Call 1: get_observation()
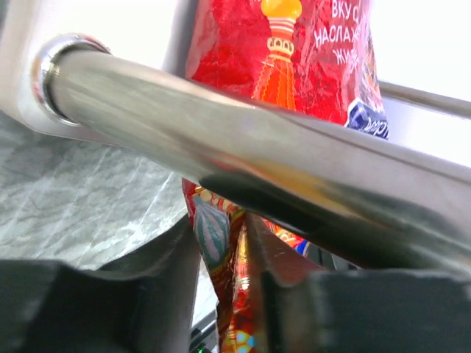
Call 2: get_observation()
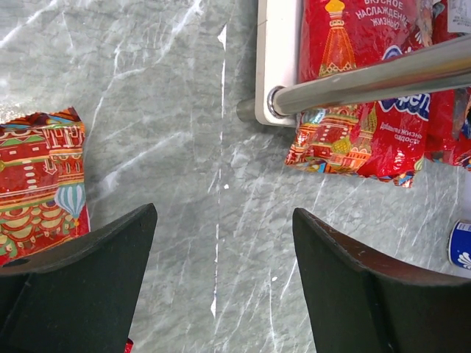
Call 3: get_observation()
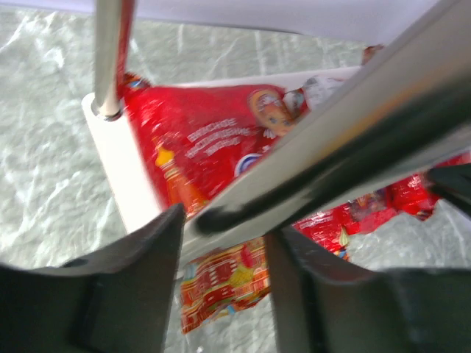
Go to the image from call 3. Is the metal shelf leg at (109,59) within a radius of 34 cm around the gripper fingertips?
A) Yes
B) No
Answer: A) Yes
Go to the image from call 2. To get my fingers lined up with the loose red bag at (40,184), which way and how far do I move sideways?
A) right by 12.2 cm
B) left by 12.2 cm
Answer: B) left by 12.2 cm
